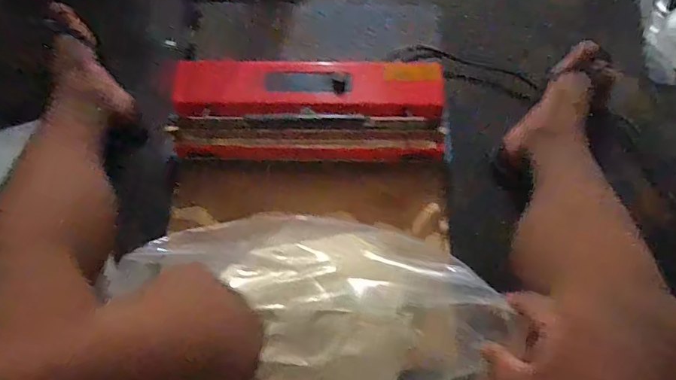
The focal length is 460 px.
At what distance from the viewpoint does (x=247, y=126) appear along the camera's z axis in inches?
28.78

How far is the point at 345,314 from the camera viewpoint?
1.795 feet

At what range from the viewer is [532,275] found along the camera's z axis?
52.0 centimetres

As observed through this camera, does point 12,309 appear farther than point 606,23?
No

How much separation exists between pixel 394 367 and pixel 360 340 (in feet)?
0.177

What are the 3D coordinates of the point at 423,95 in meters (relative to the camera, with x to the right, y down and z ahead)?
(0.132, -0.147, 0.722)

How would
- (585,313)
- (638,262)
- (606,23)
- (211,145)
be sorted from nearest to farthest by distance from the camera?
(585,313), (638,262), (211,145), (606,23)

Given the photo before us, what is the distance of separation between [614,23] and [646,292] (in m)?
0.671

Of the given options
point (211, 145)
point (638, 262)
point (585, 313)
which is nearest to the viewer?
point (585, 313)

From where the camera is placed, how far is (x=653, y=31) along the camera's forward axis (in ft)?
2.896

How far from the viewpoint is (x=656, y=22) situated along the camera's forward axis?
2.895 feet

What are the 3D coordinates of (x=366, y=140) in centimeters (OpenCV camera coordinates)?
(4.6, -8.0, 74.7)

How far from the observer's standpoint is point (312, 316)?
1.760ft

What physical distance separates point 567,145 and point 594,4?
0.430 m

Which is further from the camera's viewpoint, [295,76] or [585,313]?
[295,76]

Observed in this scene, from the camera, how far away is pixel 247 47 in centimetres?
101.4

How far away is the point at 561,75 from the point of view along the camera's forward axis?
0.770m

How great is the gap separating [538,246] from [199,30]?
0.749 meters

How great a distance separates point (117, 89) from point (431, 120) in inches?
21.54

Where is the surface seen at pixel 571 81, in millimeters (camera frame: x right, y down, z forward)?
(375, -174, 750)

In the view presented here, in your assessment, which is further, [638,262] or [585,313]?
[638,262]

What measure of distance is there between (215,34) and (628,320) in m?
0.864

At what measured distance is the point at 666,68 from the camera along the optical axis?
0.870 metres
